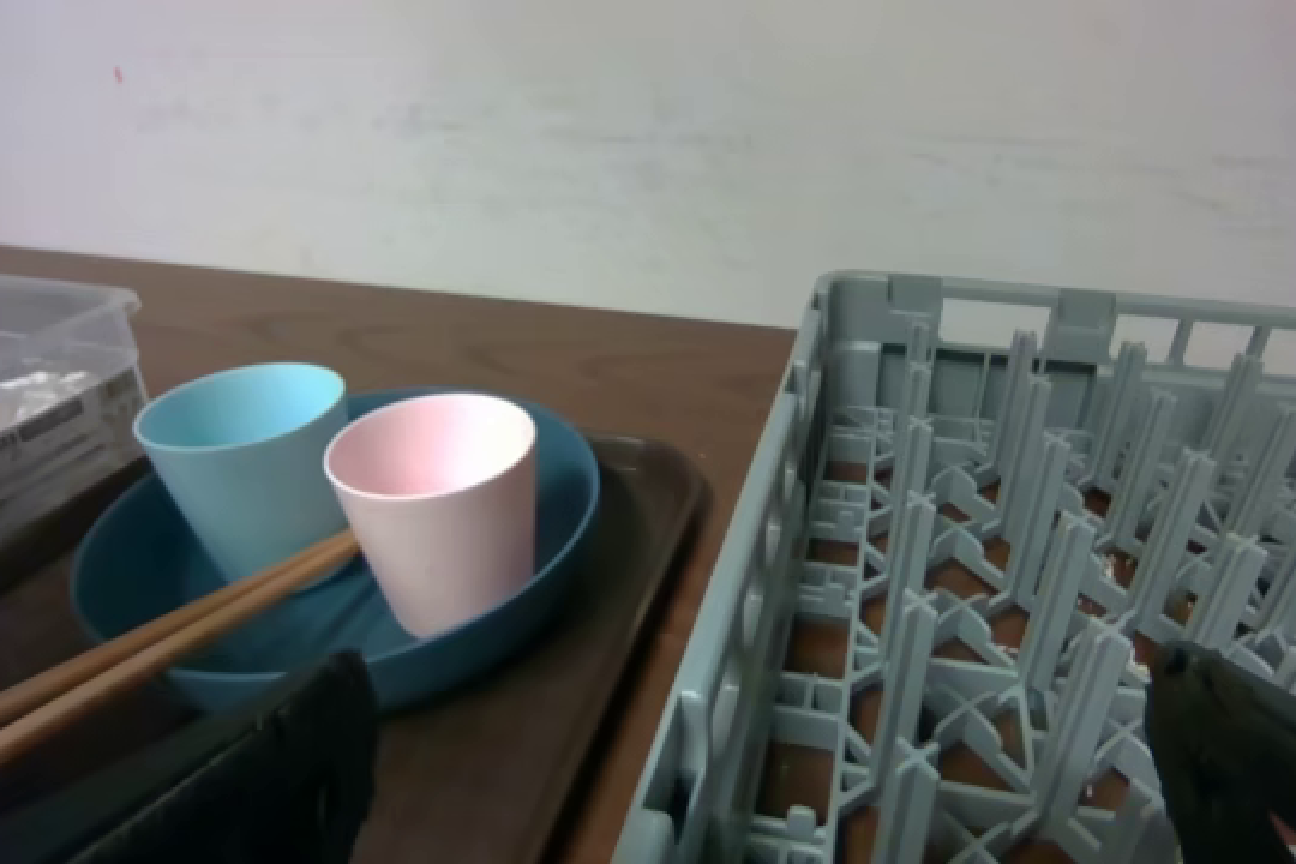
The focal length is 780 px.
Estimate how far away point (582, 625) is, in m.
0.339
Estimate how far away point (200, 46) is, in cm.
62.7
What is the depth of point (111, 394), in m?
0.391
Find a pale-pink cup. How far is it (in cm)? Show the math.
Position in the image: (433, 459)
Edges: (406, 398), (501, 600)
Apparent span = √((501 − 406)² + (600 − 398)²) = 223 px
Actual span ≈ 9.0 cm
Distance = focal length × actual span ÷ apparent span = 780 × 9.0 ÷ 223 = 31.5 cm
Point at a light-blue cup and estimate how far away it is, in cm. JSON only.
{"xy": [262, 481], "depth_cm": 29.6}
